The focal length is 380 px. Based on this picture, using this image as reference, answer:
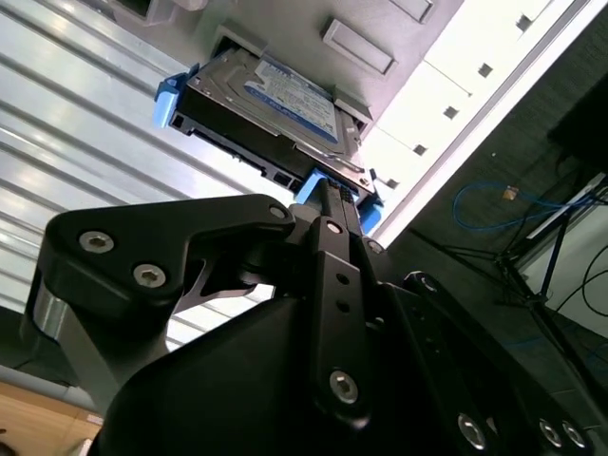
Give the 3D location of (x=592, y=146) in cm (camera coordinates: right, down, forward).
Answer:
(90.0, -24.7, 115.7)

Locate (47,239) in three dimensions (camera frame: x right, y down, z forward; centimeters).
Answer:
(-4.9, 0.3, 7.1)

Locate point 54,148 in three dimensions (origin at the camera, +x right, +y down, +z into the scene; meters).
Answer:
(-0.229, -0.071, 0.342)

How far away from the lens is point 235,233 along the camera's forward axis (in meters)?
0.100

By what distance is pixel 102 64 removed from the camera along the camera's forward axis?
303 mm

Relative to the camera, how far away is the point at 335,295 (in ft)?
0.287

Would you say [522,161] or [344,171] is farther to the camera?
[522,161]

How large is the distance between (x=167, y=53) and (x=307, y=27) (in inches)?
4.39

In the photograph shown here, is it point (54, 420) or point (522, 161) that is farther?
point (522, 161)

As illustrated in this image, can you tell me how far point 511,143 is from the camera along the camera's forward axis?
116.7 centimetres

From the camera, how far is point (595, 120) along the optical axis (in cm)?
111.4

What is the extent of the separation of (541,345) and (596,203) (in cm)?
79.9

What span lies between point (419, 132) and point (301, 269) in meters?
0.260

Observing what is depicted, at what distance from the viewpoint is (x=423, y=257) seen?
1.394 m

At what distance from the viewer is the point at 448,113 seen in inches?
12.54

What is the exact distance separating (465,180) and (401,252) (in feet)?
1.108

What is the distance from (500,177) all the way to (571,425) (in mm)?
1302

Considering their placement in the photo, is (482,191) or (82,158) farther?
(482,191)

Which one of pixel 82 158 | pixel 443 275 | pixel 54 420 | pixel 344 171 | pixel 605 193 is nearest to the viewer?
pixel 344 171

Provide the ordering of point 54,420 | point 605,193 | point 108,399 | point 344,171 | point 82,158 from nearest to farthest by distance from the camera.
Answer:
point 108,399 < point 344,171 < point 82,158 < point 54,420 < point 605,193

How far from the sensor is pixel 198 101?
164mm

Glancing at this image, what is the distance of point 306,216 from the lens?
0.133m
